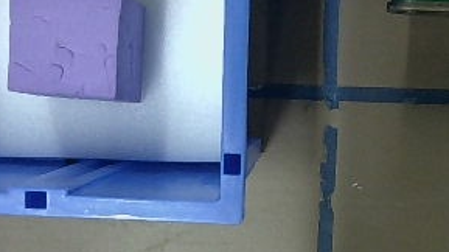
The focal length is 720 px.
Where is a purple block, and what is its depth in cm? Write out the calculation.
Pixel: (76, 38)
Opposite edges: (10, 40), (142, 45)
Apparent span = sqrt((142 - 10)^2 + (45 - 40)^2) = 132 px
Physical span ≈ 7.5 cm
Depth = focal length * physical span / apparent span = 720 * 7.5 / 132 = 40.9 cm
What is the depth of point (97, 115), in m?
0.449
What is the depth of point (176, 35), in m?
0.444
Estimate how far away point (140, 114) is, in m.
0.449
